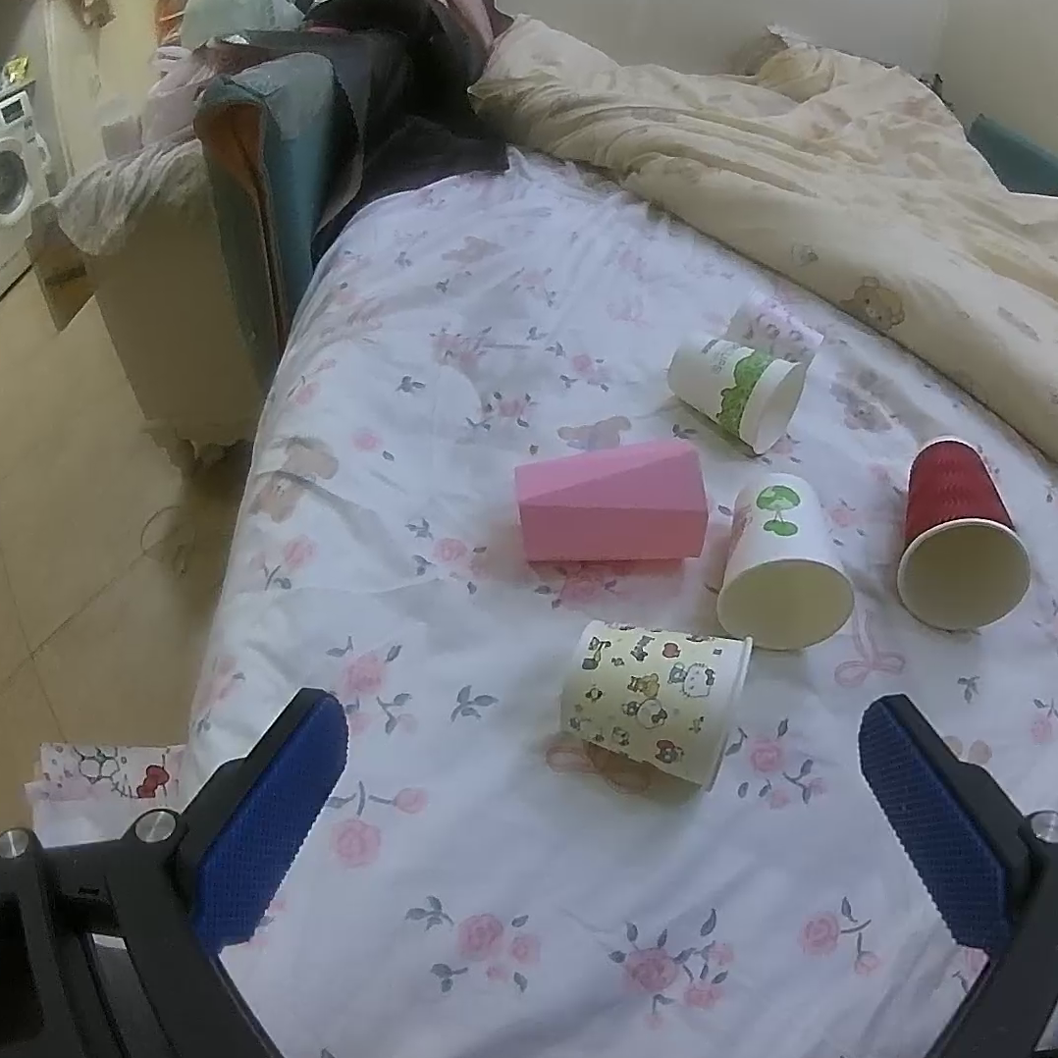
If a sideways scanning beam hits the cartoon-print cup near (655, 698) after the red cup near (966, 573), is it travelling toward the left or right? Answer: Left.
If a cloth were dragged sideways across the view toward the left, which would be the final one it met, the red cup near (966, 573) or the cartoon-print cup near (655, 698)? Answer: The cartoon-print cup.
